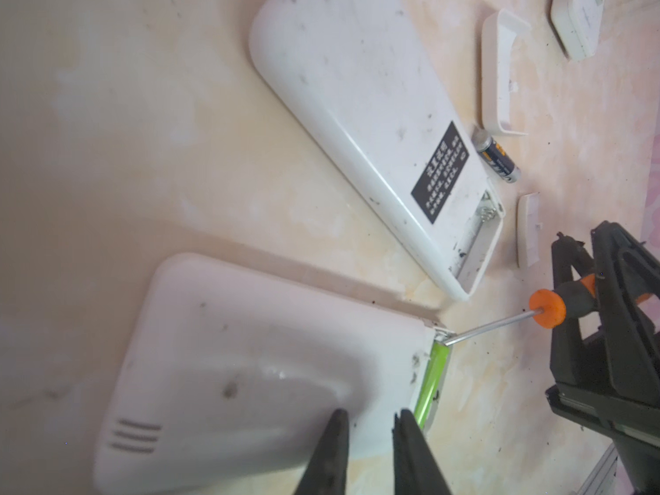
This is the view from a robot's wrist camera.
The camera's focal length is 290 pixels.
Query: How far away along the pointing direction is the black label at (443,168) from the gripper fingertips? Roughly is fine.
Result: about 6 cm
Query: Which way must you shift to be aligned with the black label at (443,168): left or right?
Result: right
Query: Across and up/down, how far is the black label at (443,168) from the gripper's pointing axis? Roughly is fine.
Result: right 3 cm and up 7 cm
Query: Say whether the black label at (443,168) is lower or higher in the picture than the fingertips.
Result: higher
